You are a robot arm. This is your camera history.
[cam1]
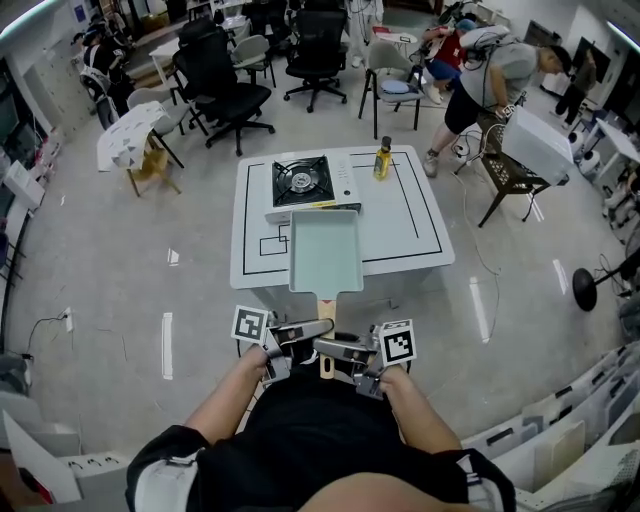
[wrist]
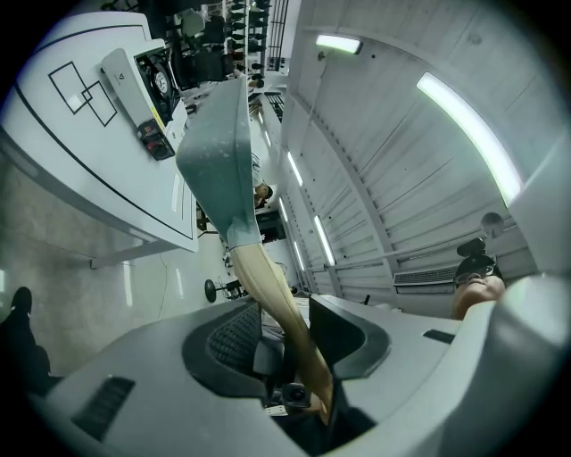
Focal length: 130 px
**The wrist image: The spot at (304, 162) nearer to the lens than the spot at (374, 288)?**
No

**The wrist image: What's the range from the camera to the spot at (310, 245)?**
4.66m

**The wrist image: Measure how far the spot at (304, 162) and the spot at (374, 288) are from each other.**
3.79m

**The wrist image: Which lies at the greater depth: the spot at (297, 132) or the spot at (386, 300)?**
The spot at (297, 132)

